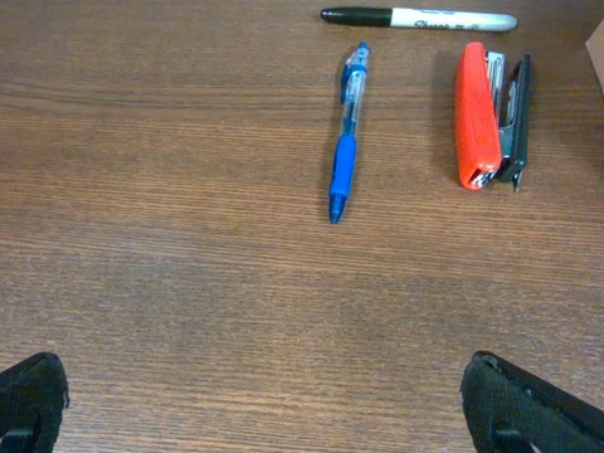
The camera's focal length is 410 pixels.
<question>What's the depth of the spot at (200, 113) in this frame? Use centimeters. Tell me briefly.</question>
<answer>Depth: 26.7 centimeters.</answer>
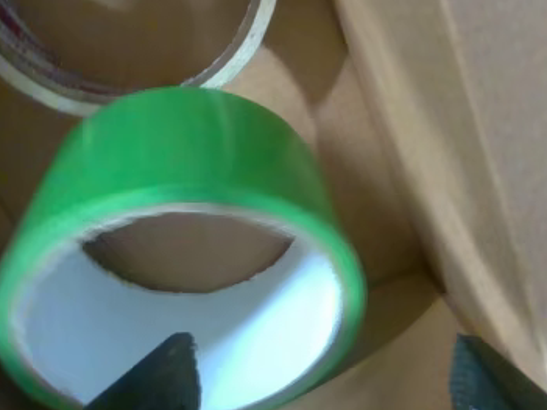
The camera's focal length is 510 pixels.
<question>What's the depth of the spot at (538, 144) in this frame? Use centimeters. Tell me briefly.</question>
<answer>Depth: 8.4 centimeters.</answer>
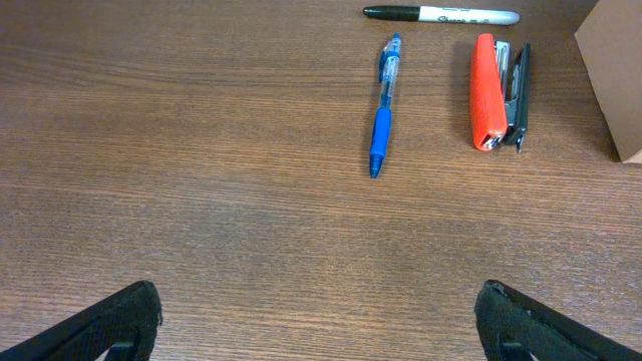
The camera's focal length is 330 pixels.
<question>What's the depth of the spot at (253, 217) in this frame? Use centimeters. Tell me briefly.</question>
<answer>Depth: 22.0 centimeters.</answer>
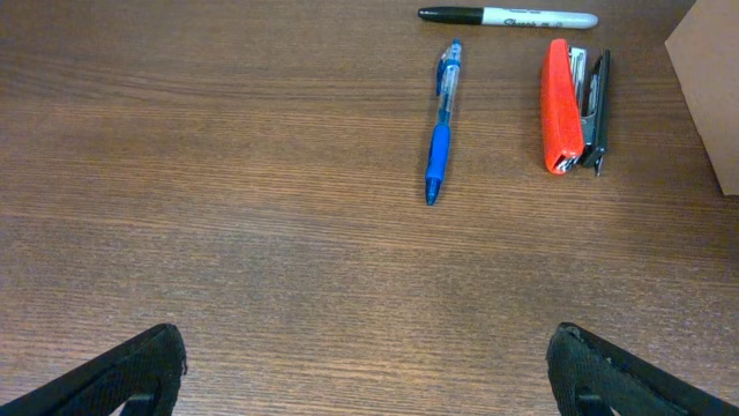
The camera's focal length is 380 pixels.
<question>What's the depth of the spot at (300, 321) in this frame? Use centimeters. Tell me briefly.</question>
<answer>Depth: 20.0 centimeters.</answer>
